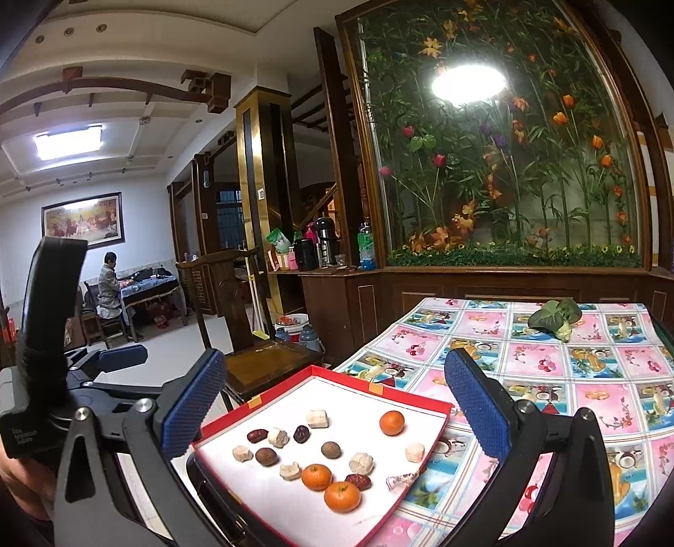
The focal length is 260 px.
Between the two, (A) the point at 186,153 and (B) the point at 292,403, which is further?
(A) the point at 186,153

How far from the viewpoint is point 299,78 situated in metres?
2.38

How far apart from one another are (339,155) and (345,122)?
32.5 centimetres

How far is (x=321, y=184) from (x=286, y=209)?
3.47 meters

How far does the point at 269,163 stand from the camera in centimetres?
216.0

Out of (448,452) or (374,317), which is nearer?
(448,452)

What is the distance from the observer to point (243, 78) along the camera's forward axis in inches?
76.48

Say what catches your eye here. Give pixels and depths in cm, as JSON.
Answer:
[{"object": "red-rimmed white tray", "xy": [380, 390], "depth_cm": 36.7}]

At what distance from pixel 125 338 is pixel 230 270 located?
9.863 ft

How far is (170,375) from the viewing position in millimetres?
1896

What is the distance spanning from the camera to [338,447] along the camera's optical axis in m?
0.26

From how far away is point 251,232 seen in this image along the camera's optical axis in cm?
240.1

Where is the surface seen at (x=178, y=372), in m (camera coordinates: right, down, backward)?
(-1.434, 0.877, -1.960)

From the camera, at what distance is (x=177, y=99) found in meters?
1.53

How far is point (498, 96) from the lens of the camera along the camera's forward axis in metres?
0.98

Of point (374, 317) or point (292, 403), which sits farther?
point (374, 317)

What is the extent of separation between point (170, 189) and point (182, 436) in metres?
5.49

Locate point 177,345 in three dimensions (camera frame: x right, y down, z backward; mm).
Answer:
(-1884, 814, -2626)
